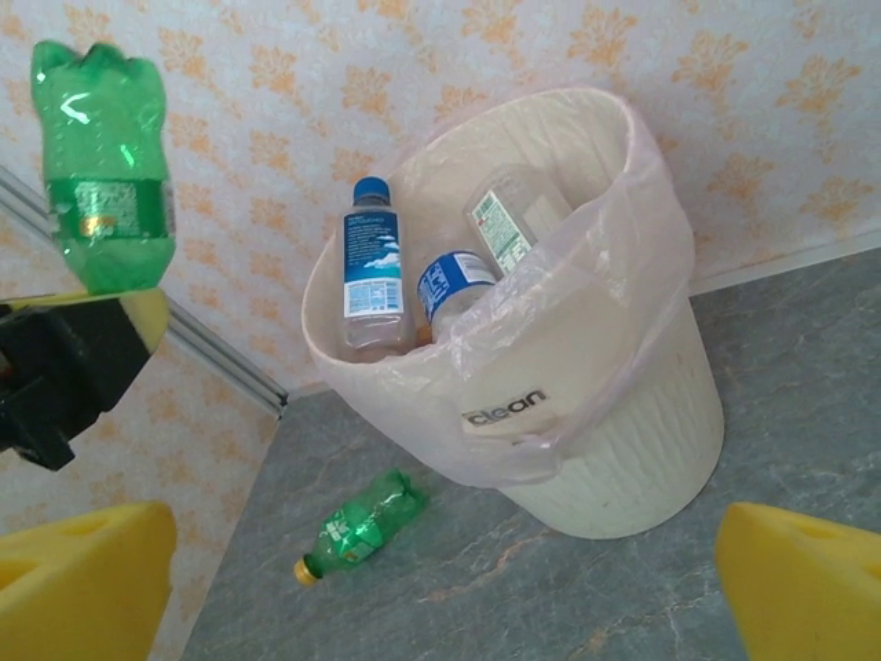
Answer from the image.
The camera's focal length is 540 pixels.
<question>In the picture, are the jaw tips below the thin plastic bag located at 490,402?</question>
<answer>yes</answer>
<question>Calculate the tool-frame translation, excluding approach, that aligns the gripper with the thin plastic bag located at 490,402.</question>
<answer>1.0 inches to the right and 4.0 inches down</answer>
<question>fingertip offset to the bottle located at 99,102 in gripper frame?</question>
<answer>7.0 inches to the left, 2.2 inches up and 9.0 inches forward</answer>
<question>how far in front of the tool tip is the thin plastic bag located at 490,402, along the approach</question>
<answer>7.5 inches</answer>
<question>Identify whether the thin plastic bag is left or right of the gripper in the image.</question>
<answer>right</answer>
